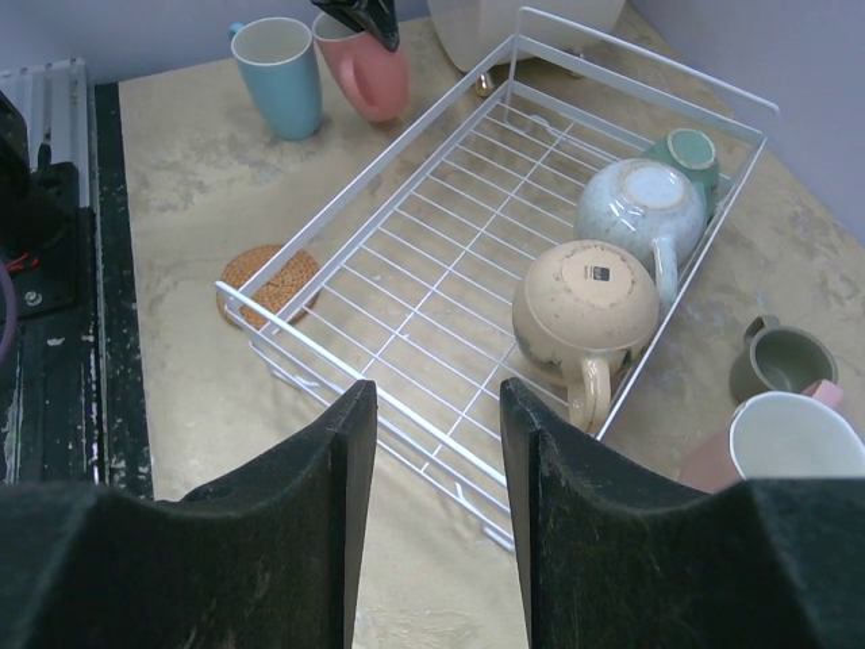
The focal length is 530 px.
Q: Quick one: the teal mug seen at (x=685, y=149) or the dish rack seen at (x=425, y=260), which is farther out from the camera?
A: The dish rack
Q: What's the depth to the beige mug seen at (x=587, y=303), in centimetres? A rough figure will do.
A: Roughly 34cm
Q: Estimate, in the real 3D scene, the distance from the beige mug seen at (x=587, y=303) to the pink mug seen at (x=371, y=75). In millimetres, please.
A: Roughly 344mm
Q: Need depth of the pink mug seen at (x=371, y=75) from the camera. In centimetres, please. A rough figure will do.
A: Roughly 53cm
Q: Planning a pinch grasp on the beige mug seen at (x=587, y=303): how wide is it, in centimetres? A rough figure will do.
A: Roughly 9cm
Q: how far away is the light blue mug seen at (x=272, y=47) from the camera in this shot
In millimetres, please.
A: Roughly 566mm
